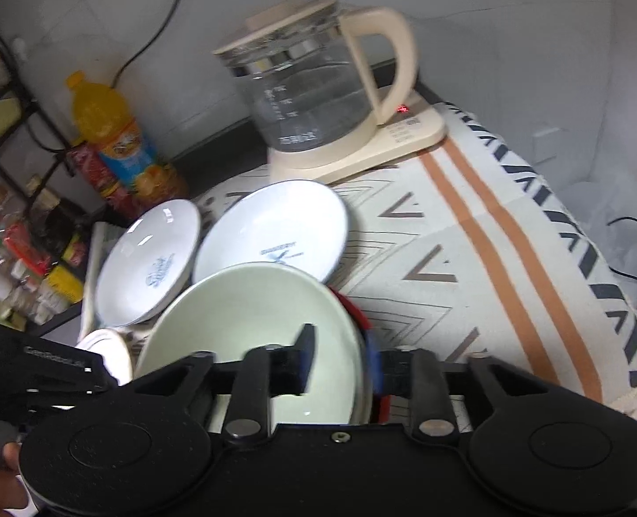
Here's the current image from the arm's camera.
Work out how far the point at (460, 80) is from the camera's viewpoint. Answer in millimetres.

500 millimetres

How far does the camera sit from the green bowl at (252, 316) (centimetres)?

20.8 centimetres

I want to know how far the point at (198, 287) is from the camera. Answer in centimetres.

19.8 centimetres

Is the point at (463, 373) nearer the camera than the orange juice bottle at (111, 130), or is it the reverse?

The point at (463, 373)

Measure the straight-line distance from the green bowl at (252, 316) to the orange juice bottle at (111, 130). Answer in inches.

15.2 inches

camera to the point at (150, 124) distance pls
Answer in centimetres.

47.8 centimetres

